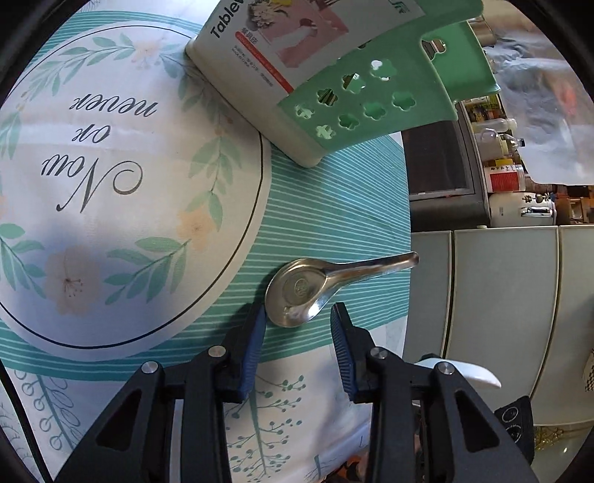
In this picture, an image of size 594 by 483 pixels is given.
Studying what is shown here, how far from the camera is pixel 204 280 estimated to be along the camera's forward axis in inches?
4.24

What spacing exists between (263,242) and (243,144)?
0.060m

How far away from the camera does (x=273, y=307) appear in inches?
5.11

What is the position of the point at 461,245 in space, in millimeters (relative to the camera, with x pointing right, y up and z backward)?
(434, 15, -481)

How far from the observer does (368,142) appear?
0.211m

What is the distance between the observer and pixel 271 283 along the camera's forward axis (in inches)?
5.14

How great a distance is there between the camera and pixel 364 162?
20.4 cm

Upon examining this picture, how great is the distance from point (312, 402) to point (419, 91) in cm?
21.1

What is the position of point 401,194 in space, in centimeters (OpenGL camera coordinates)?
(13.2, 7.1, -25.8)

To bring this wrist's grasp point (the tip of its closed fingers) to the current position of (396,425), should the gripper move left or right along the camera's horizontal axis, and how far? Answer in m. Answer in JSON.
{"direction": "right", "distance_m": 0.028}

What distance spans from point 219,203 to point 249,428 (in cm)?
14.4

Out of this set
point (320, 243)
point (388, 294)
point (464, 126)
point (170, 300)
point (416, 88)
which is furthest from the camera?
point (464, 126)

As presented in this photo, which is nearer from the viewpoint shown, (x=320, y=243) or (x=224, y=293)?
(x=224, y=293)

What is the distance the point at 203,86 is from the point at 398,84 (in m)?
0.107

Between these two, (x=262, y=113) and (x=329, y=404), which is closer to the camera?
(x=262, y=113)

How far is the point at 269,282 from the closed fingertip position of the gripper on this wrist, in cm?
2.2

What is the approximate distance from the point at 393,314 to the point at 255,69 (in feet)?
0.851

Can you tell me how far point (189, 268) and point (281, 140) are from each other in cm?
9.2

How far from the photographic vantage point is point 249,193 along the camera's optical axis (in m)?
0.125

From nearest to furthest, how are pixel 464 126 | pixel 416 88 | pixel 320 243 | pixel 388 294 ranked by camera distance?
1. pixel 416 88
2. pixel 320 243
3. pixel 388 294
4. pixel 464 126

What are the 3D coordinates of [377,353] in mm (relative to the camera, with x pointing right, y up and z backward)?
(32, -40, -79)

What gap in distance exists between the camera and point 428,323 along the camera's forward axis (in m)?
0.526

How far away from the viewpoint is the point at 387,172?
0.773ft

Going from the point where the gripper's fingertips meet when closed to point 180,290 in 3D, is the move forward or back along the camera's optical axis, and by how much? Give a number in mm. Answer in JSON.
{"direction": "back", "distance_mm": 31}

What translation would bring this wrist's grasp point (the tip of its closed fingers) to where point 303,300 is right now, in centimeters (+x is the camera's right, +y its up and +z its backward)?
(0.5, 0.5, -0.6)

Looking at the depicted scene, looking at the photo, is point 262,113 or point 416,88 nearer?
point 416,88

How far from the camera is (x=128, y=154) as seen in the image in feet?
0.263
